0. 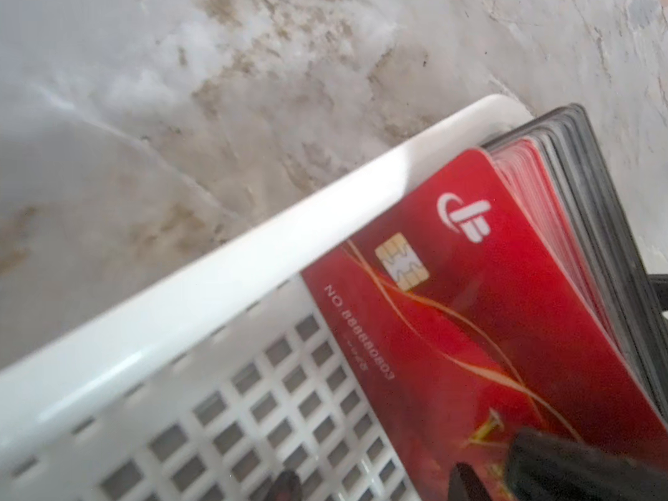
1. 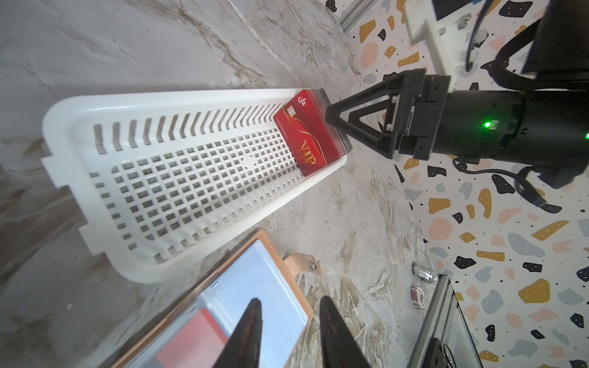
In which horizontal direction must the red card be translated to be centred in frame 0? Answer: left
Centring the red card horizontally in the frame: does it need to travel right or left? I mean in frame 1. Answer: right
